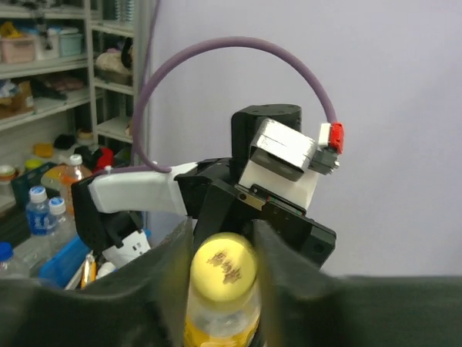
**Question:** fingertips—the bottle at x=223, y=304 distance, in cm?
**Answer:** 3.8 cm

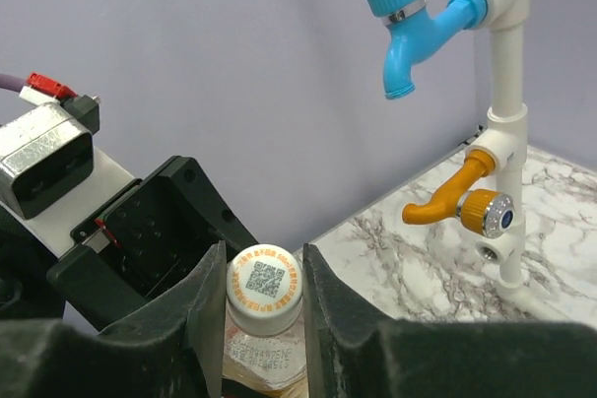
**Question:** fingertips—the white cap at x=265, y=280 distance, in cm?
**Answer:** 1.3 cm

